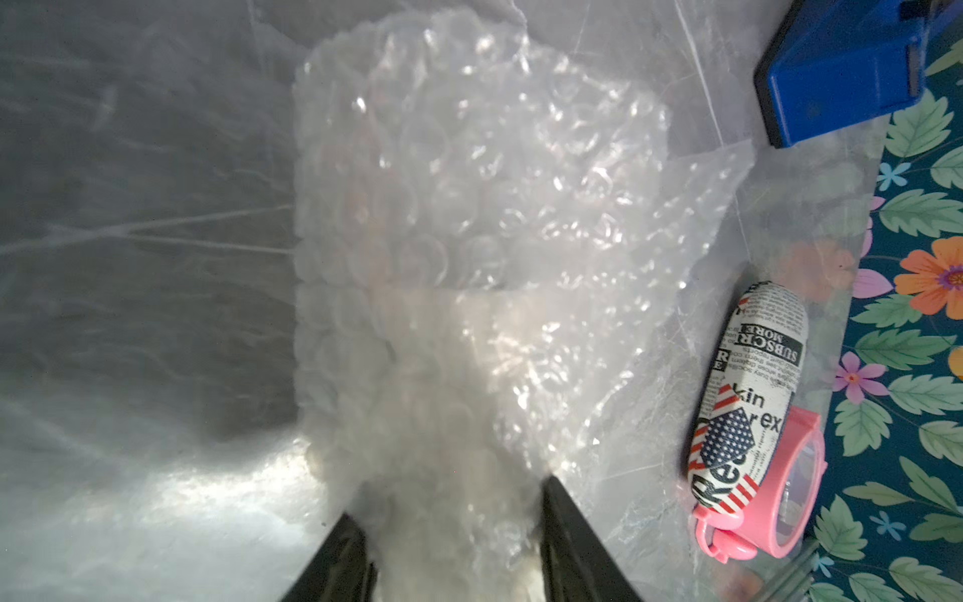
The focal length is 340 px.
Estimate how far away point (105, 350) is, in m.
0.083
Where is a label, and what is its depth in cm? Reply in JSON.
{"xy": [757, 362], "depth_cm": 22.2}
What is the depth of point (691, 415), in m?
0.227
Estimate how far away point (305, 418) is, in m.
0.107
